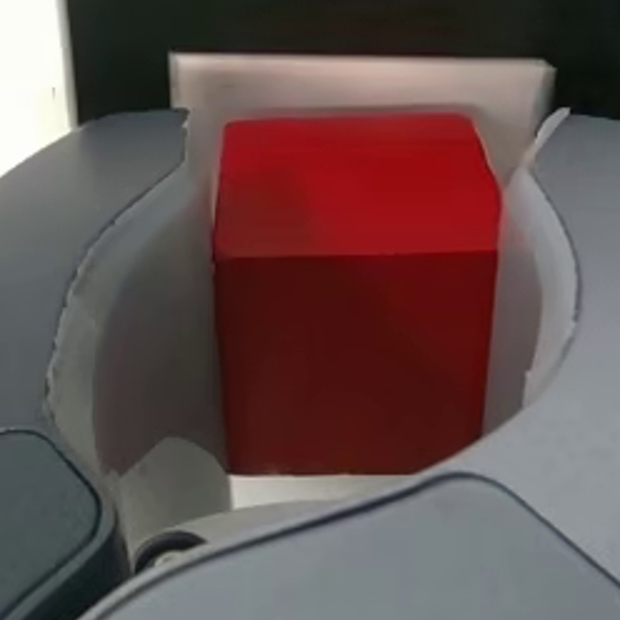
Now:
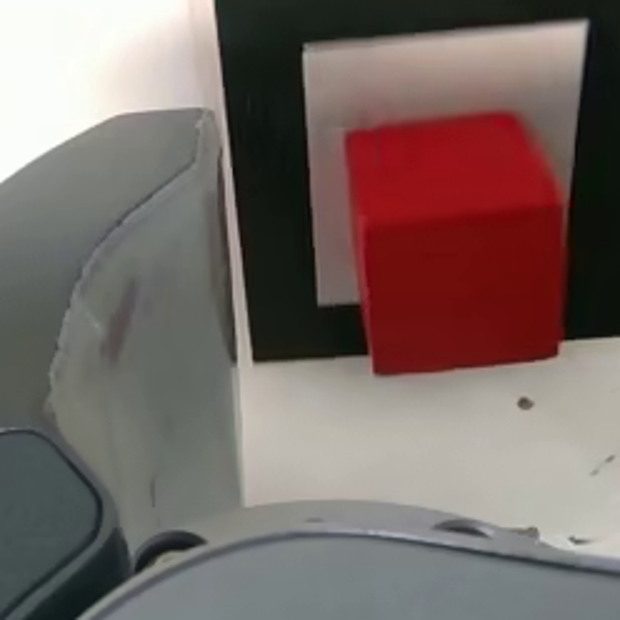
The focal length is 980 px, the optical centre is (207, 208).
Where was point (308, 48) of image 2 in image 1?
[177, 55]
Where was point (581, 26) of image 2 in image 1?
[537, 69]
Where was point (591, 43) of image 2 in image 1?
[550, 88]
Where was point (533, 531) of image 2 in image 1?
out of view
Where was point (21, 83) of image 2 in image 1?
out of view
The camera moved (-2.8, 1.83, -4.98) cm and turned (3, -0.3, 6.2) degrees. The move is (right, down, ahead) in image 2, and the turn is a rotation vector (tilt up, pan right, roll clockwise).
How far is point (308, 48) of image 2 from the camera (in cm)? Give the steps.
In image 1: (177, 55)
Lens distortion: small
With the camera's turn undone = (177, 55) rotated by (-3, 0.3, -6.2) degrees = (169, 111)
Parallax in x = 169 - 308 = -139 px
Pixels from centre = 169 - 207 = -38 px
Depth = (focal length * move right - pixels from centre * move ahead) / parallax = (980 * (-2.8) - (-38) * (-4.98)) / (-139) = (-2744 - 189.24) / (-139) = -2933.24 / (-139) = 21.1 cm
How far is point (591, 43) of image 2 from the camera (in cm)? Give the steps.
In image 1: (550, 88)
Lens distortion: small
With the camera's turn undone = (550, 88) rotated by (-3, 0.3, -6.2) degrees = (542, 103)
Parallax in y = 103 - 43 = 60 px
Pixels from centre = 103 - 208 = -105 px
Depth = (focal length * move down - pixels from centre * move ahead) / parallax = (980 * 1.83 - (-105) * (-4.98)) / 60 = (1793.4 - 522.9) / 60 = 1270.5 / 60 = 21.2 cm
